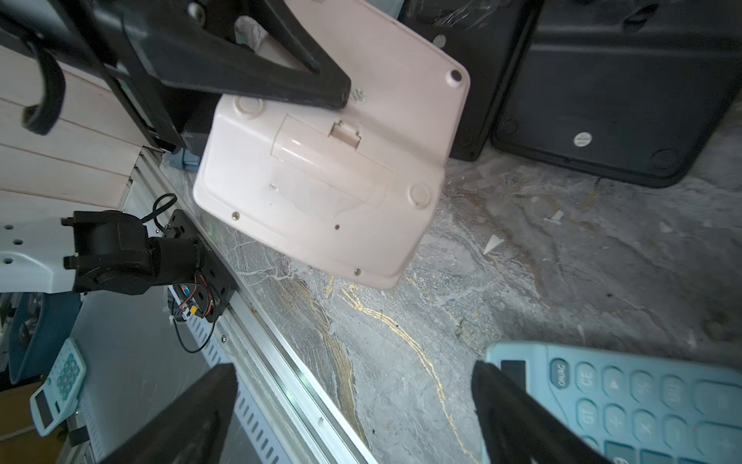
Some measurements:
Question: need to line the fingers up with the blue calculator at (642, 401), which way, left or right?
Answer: right

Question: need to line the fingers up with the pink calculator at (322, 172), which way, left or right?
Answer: left

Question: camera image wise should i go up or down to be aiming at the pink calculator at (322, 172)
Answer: up

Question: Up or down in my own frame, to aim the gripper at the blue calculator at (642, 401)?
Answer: down

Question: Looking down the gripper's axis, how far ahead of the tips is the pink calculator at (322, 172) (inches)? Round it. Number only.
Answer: 2

